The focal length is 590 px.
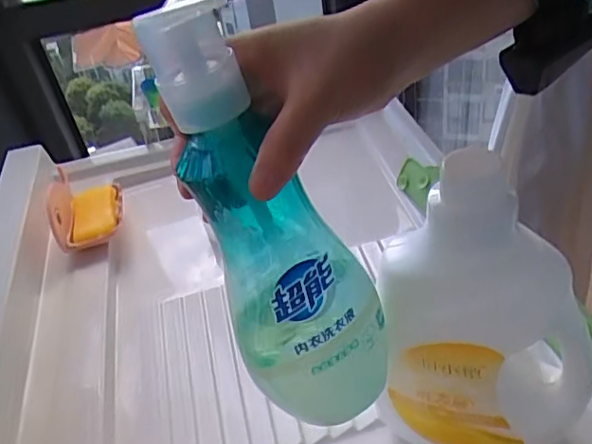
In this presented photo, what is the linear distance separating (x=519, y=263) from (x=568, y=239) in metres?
0.971

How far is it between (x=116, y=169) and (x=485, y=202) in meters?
0.712

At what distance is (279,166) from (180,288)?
41.15 inches

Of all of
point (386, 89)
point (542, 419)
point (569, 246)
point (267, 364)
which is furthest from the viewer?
point (569, 246)

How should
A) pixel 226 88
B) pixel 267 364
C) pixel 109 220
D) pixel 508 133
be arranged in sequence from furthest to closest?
pixel 508 133 → pixel 109 220 → pixel 267 364 → pixel 226 88

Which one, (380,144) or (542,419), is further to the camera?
(380,144)

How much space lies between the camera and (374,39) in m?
0.313

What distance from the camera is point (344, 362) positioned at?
388 mm

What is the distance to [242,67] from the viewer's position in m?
0.315

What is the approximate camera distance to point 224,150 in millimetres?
307

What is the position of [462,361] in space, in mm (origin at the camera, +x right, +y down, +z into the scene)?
(119, 99, 418)

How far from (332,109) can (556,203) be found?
0.979m

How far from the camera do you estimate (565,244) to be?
1.239 m

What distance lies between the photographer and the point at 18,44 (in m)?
0.941

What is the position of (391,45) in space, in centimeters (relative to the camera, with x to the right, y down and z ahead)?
(5.2, -9.6, 31.9)

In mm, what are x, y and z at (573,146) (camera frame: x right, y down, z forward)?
(526, -144, 1105)

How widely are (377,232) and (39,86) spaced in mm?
631

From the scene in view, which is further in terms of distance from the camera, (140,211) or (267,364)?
(140,211)

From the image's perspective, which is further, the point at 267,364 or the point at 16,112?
the point at 16,112

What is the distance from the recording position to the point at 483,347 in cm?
40.5

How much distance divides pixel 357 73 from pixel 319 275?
0.400 feet

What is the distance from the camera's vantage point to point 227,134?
0.308 metres

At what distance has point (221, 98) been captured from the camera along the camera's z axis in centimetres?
30.7
